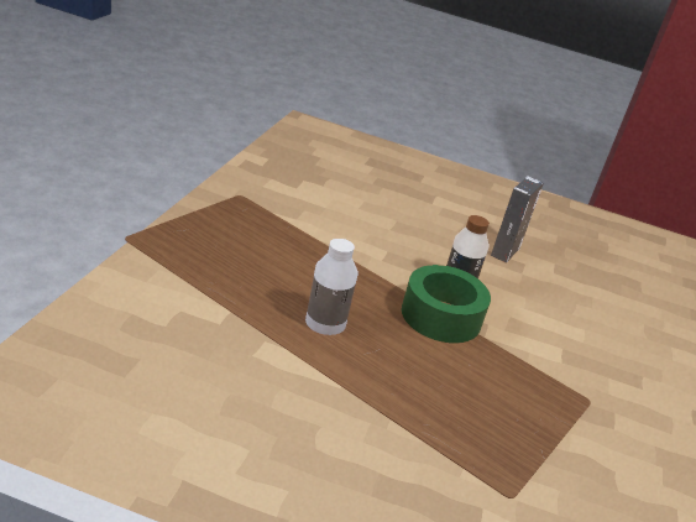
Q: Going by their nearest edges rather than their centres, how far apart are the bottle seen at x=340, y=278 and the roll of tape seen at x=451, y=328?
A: approx. 0.084 m
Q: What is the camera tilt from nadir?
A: approx. 58 deg
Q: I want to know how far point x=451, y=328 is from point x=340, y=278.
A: approx. 0.170 m
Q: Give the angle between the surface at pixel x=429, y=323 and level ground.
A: approx. 90 deg
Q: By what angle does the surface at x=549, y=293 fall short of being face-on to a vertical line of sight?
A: approx. 0 deg
